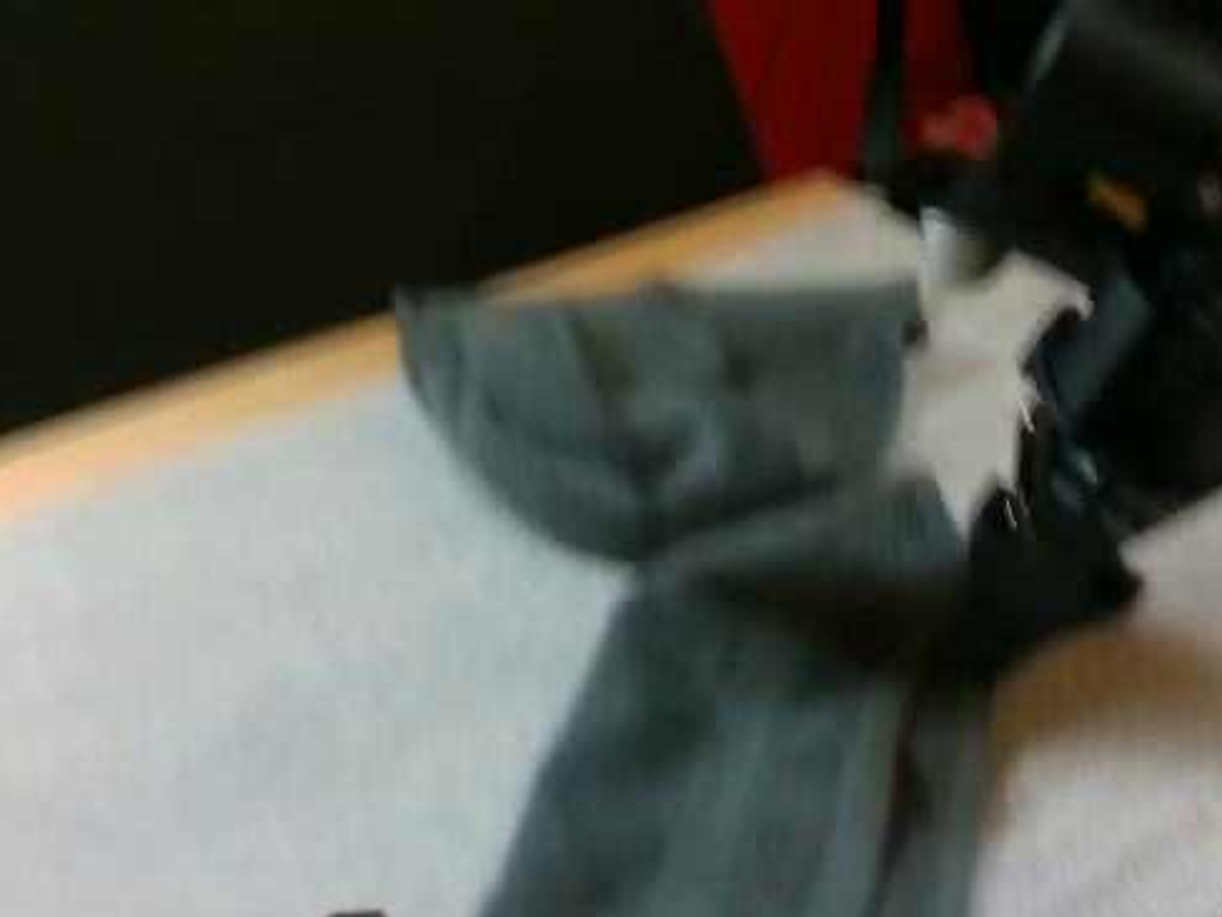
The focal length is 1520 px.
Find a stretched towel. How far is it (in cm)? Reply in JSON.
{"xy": [634, 419], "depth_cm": 60.6}
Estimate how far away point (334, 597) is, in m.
0.618
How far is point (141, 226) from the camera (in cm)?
104.2
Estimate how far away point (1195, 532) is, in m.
0.666
